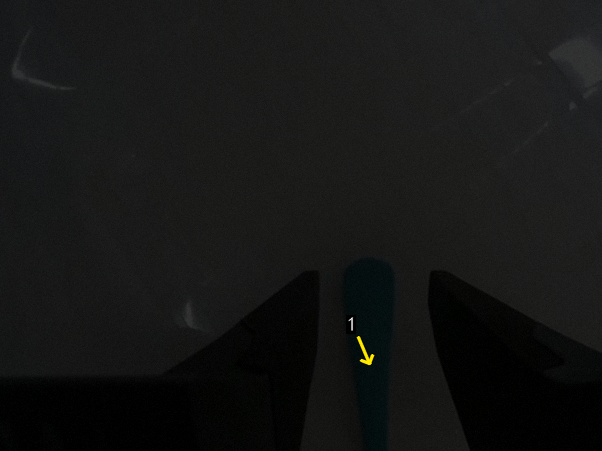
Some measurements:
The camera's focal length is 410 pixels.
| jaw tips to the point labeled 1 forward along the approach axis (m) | 0.014 |
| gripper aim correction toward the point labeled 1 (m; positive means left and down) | (0.003, 0.035) |
